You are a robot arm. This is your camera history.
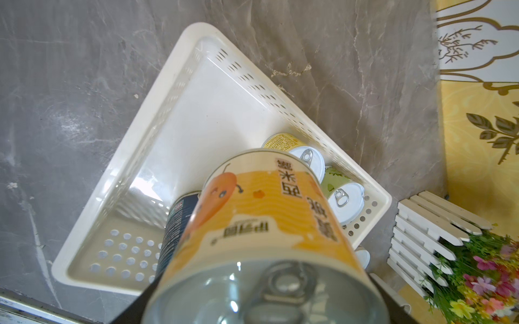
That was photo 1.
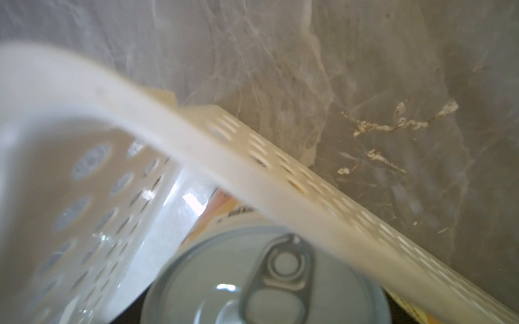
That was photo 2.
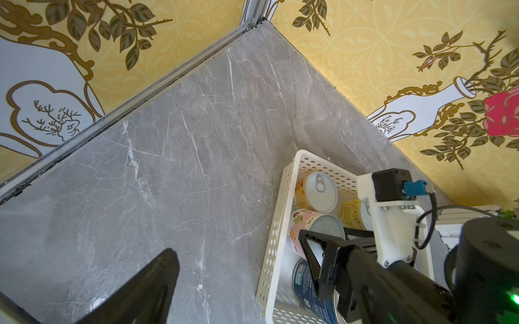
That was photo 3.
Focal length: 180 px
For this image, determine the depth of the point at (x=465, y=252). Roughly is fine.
119 mm.
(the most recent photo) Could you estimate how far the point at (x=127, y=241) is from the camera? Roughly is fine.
272 mm.
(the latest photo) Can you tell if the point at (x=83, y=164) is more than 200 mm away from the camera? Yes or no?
Yes.
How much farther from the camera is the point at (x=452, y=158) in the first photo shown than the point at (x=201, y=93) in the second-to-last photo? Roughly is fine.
331 mm.
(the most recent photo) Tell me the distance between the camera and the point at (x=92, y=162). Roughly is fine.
287 mm.
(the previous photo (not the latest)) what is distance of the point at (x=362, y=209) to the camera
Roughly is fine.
120 mm.
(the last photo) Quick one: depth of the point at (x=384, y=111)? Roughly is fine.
566 mm.
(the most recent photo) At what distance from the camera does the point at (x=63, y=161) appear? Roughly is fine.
274 mm.
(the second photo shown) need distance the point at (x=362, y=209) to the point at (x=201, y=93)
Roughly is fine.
121 mm.
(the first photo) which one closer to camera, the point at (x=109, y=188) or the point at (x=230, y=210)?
The point at (x=230, y=210).
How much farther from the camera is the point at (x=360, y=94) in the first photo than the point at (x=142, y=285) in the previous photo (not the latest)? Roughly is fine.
159 mm.
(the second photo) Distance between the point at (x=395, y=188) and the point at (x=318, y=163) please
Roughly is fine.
55 mm.
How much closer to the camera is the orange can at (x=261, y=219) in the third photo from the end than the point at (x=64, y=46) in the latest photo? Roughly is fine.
166 mm.
